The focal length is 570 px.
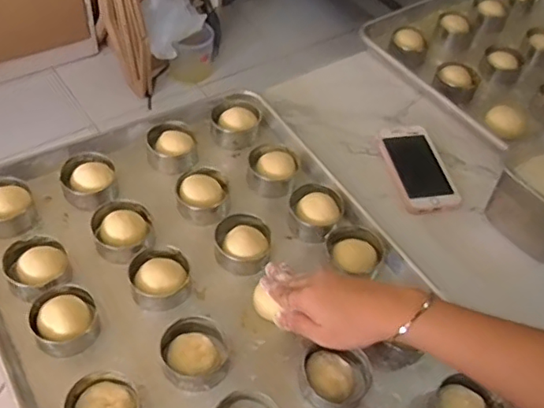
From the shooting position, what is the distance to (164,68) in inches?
78.41

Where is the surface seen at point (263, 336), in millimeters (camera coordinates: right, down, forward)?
(-9, 131, 555)

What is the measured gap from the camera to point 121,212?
59.8 centimetres

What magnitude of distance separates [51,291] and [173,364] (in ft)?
0.46

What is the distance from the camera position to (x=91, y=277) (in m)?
0.58

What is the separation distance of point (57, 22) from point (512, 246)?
5.723 feet

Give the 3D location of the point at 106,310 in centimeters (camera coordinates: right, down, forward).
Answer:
(-16.5, 10.8, 56.3)

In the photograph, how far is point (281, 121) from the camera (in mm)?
730

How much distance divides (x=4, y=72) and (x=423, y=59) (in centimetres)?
153.7

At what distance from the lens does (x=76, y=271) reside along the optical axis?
23.16 inches

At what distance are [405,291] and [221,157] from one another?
13.04 inches

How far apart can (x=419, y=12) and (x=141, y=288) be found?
69.3 centimetres

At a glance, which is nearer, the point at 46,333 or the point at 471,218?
the point at 46,333

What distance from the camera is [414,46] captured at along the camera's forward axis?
85.4 cm

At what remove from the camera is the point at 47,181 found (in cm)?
65.8

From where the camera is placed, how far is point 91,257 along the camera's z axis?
1.956 feet

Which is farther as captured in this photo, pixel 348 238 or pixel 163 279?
pixel 348 238

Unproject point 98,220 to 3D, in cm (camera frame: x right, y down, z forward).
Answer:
(-18.6, 2.0, 60.6)

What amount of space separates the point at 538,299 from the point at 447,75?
0.35 metres

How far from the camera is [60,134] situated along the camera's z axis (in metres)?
1.85
